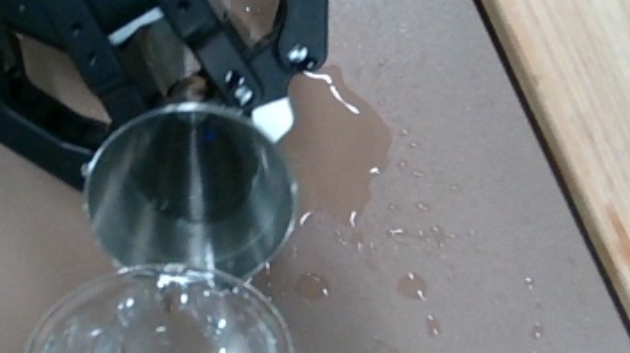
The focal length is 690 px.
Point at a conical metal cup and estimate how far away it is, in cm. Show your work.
Location: (190, 208)
Endpoints: (88, 177), (297, 198)
Apparent size = √((297 - 88)² + (198 - 177)²) = 210 px
Actual size ≈ 5.4 cm
Depth = focal length · actual size / apparent size = 690 · 5.4 / 210 = 17.7 cm
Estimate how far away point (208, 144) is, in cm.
17.1
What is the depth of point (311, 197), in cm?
27.4
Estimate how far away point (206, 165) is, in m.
0.17
